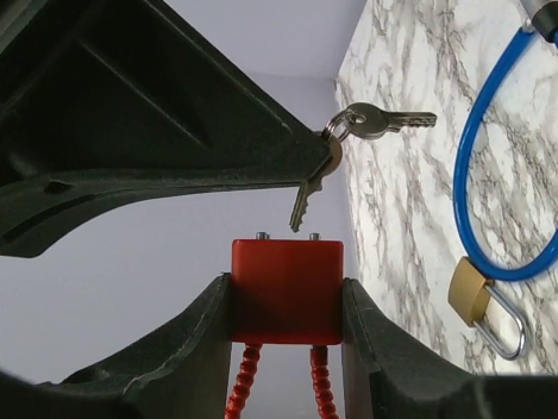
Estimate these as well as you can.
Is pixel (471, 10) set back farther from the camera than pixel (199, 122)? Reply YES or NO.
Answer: YES
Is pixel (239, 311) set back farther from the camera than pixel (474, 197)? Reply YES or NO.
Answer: NO
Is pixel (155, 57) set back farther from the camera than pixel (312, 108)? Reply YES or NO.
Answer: NO
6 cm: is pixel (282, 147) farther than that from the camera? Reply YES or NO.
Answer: YES
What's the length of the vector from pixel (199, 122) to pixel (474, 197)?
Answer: Around 39.5 cm
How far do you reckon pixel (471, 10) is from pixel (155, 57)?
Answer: Around 45.1 cm
